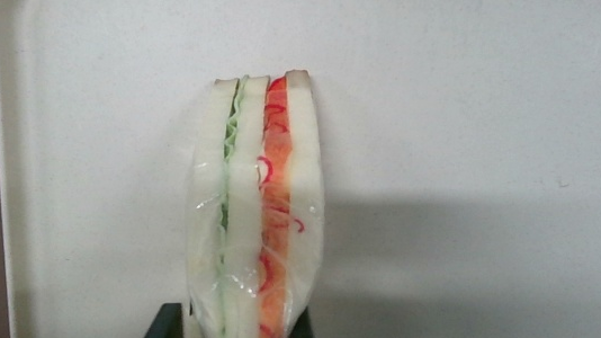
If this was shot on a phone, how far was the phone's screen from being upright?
around 85 deg
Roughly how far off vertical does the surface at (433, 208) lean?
around 90 deg
